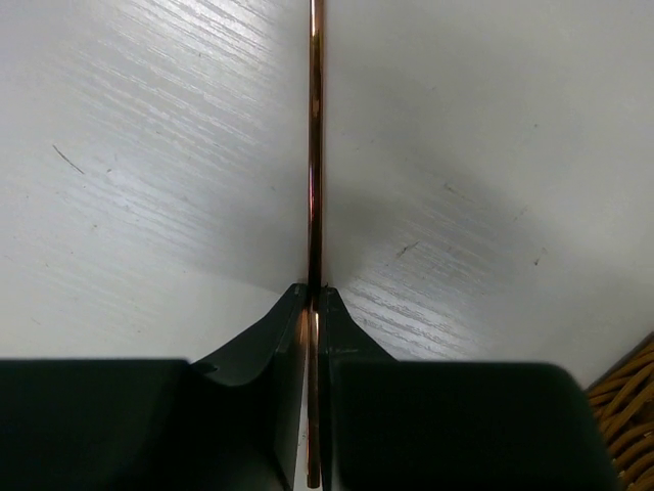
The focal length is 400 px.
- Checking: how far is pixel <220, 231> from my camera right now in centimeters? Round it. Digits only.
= 14
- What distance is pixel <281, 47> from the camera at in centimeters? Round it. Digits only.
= 12
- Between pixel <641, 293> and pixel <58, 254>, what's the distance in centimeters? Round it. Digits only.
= 22
